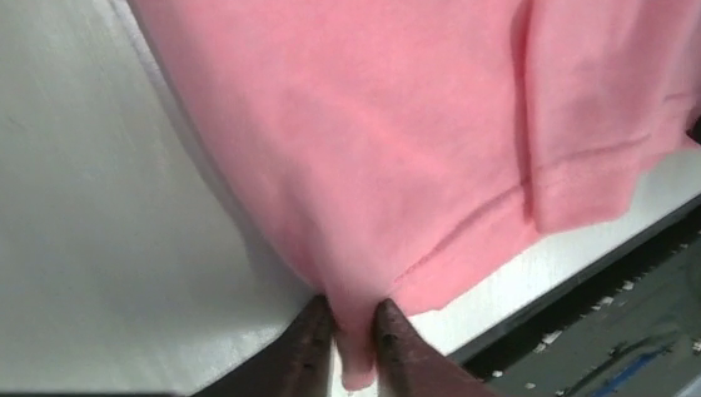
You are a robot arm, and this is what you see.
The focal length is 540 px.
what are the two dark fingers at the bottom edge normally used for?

they're used for gripping and moving things.

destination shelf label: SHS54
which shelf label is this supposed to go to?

it should go to the shelf labelled SHS54.

Is the point at (x=427, y=267) or the point at (x=264, y=358) the nearer one?

The point at (x=264, y=358)

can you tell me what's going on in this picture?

a dark two-fingered gripper is pinching the corner of a piece of pink fabric with stitched hems, lying on a pale, smooth surface.

The point at (x=353, y=333) — depth? Answer in millimeters.

140 mm

Checking: how far is the pink shirt located at (x=388, y=84) from my camera right now? Answer in millimeters.

131 mm

In this photo, does the point at (x=234, y=26) lie less than 160 mm from the point the shot was taken from?

Yes

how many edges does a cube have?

a cube has 12 edges.

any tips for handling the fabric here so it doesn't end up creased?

hold it lightly by the edge, lay it flat and smooth it out before folding.

